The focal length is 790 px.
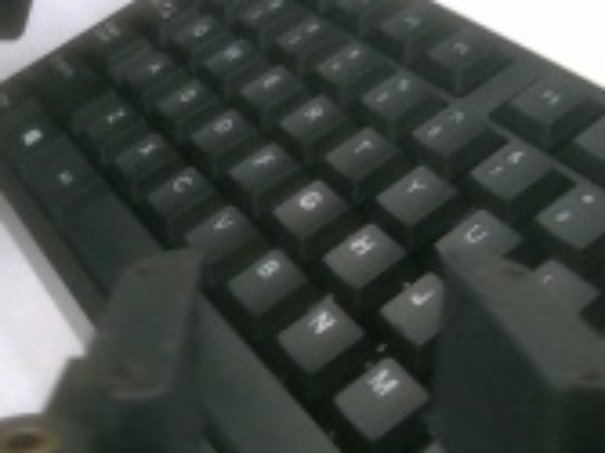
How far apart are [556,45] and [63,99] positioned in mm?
145

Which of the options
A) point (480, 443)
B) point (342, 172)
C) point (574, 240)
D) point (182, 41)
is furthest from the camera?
point (182, 41)

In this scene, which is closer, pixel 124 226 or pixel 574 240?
pixel 574 240

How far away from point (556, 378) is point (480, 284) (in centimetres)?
1.9

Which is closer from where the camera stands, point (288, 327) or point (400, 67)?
point (288, 327)

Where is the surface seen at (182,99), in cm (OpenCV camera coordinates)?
(-3.3, -3.5, 21.6)

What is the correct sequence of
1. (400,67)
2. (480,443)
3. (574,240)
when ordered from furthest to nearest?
(400,67)
(574,240)
(480,443)

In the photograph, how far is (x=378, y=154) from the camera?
0.19 metres

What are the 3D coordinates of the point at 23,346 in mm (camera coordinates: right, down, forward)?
(-71, 30, 195)

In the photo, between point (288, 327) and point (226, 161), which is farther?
point (226, 161)

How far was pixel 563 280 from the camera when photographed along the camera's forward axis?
0.509ft

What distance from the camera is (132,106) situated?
0.744 feet

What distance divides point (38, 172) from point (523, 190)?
125 millimetres

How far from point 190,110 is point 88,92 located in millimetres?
36

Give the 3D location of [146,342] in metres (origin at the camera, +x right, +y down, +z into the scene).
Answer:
(-0.016, 0.012, 0.080)

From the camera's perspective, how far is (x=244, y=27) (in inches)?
9.22

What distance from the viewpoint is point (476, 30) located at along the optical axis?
213 mm

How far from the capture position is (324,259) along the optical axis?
17.0 centimetres

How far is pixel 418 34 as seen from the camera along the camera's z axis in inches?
8.36

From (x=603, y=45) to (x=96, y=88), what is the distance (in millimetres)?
147

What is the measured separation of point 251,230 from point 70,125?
0.08 metres

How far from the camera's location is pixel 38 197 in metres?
0.21

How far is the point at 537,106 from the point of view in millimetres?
187
